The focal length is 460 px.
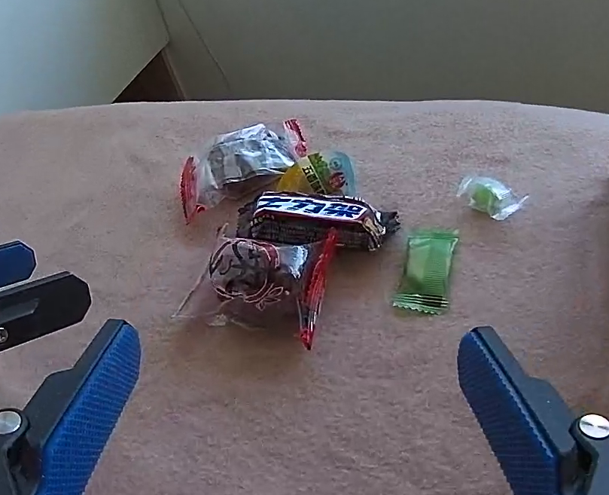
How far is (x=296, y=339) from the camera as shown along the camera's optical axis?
0.21m

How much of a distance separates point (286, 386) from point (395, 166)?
0.14m

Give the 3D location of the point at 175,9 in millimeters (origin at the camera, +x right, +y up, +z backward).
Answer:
(-224, 411, -710)

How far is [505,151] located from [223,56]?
0.64 m

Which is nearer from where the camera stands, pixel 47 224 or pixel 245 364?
pixel 245 364

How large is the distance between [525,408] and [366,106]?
0.851 ft

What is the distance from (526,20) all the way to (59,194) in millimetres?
633

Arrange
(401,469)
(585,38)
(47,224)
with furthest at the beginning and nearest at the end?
(585,38) → (47,224) → (401,469)

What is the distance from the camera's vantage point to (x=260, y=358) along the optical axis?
205 millimetres

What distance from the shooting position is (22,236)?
0.968ft

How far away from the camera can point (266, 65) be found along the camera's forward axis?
0.76 meters

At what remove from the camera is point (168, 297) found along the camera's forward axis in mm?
236

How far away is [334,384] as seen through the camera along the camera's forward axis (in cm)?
19.0

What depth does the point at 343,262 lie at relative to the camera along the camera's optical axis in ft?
0.75

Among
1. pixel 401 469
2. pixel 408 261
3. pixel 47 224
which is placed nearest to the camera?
pixel 401 469

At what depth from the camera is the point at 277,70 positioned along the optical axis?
76.0 centimetres

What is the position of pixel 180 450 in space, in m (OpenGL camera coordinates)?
(-0.053, -0.088, -0.182)

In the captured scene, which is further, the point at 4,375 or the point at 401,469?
the point at 4,375

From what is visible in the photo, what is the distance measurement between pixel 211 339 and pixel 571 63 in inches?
26.23

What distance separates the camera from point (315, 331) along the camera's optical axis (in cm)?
20.9

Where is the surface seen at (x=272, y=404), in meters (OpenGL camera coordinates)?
(-0.013, -0.067, -0.190)

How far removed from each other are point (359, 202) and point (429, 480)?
134 millimetres

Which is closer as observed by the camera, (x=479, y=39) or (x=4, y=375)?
(x=4, y=375)
